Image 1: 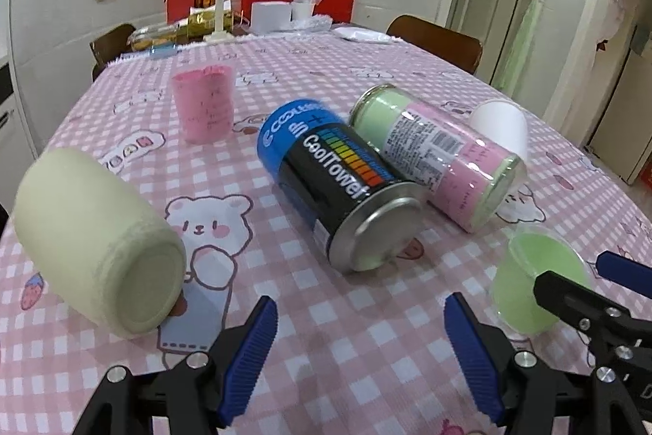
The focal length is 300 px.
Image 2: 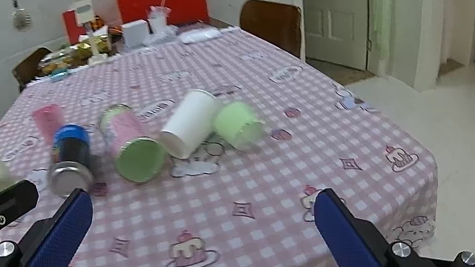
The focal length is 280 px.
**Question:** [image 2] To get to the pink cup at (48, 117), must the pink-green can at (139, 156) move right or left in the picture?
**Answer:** Left

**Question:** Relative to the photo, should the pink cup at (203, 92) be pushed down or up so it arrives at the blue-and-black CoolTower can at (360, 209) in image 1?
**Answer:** Down

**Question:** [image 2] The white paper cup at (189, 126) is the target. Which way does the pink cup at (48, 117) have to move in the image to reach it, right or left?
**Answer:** Right

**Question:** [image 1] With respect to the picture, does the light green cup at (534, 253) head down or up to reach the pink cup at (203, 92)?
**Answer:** Up

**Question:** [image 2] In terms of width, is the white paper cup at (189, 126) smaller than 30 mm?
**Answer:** No

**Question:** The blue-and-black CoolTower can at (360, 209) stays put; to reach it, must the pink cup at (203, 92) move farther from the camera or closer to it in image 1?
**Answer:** Closer

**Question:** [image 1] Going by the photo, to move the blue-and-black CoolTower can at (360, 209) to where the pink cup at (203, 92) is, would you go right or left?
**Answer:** Left

